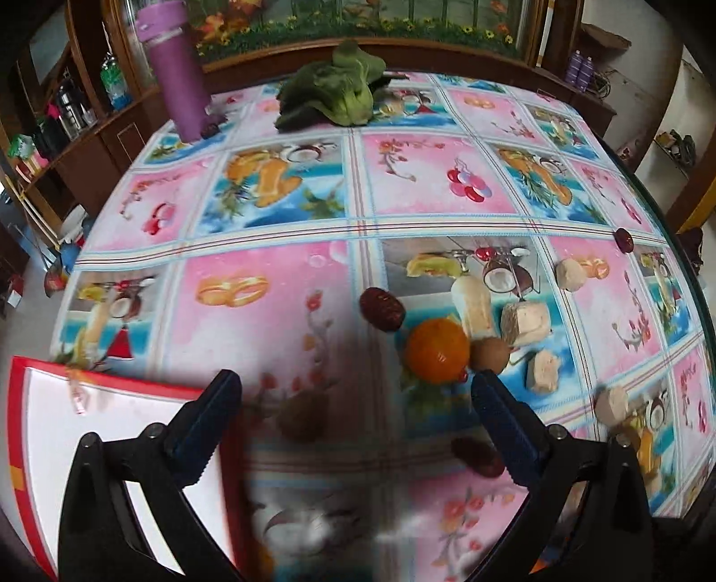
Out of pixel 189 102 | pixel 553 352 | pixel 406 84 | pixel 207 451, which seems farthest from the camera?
pixel 406 84

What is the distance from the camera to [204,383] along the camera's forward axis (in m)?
0.139

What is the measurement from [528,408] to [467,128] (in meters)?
0.327

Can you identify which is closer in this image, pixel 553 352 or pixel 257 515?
pixel 257 515

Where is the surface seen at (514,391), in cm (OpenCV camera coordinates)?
(9.2, 5.6, 13.2)

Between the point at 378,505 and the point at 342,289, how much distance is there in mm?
124

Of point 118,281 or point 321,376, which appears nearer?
point 321,376

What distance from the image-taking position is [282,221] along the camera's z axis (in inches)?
7.72

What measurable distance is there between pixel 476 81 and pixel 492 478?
1.782 feet

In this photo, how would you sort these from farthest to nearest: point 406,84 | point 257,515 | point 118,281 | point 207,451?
1. point 406,84
2. point 118,281
3. point 257,515
4. point 207,451

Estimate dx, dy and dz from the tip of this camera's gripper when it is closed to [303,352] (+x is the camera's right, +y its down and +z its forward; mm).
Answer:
(-28, -3, 18)

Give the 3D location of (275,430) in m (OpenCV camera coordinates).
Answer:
(-0.042, 0.071, 0.127)

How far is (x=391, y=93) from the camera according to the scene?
31.3 cm

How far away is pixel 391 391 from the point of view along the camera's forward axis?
13.7 cm

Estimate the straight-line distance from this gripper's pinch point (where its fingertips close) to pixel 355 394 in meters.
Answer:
0.018

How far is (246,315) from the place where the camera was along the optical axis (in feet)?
0.524

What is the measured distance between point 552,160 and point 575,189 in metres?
0.056

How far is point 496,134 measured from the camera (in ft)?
0.892

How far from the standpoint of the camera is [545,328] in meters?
0.126

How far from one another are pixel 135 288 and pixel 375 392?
0.201 meters

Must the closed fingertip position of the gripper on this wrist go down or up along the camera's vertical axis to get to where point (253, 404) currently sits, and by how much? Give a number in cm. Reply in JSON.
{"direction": "down", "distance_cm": 2.4}

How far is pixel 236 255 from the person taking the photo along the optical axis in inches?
7.16

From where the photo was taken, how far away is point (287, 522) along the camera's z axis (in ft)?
0.334

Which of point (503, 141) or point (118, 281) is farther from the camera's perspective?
point (503, 141)

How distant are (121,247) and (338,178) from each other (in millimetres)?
220

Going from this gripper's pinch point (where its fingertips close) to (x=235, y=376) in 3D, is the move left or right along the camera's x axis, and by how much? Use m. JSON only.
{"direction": "left", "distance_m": 0.049}

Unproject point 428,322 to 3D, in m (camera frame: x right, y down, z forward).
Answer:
(0.036, 0.013, 0.130)
